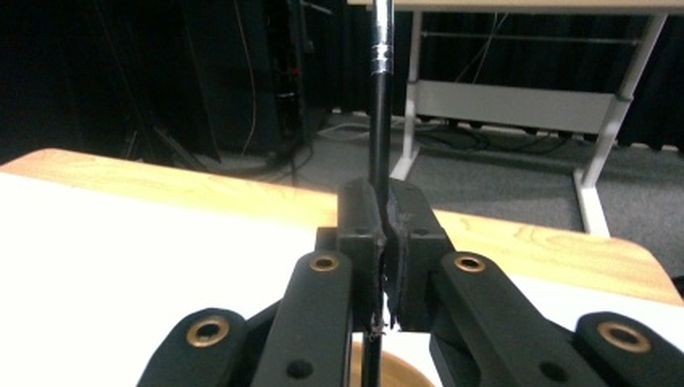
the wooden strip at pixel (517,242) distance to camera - 0.33 metres.
